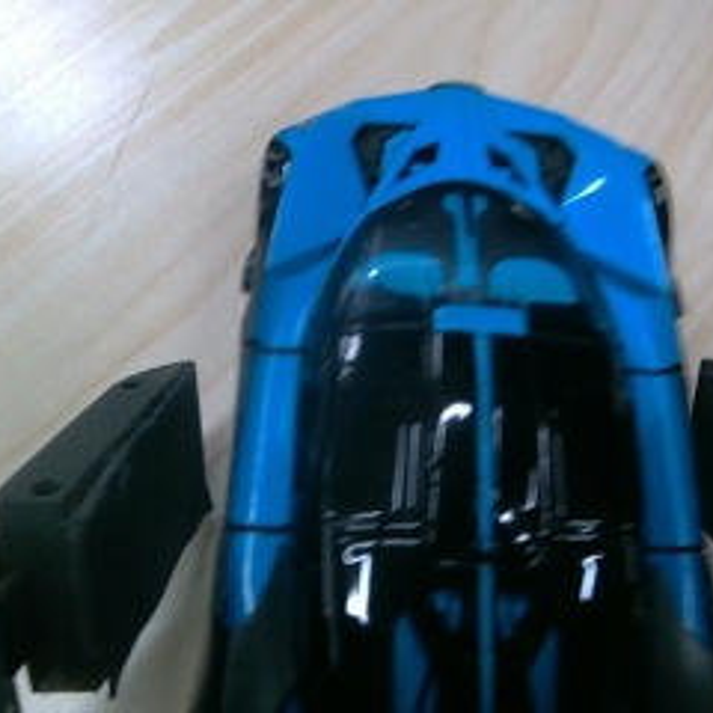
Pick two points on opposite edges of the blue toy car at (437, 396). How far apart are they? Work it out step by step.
True size ~ 5.4 cm
Endpoints: (242, 396), (684, 396)
Apparent size = 684 - 242 = 442 px
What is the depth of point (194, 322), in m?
0.119
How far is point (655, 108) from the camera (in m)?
0.146
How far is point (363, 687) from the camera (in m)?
0.065
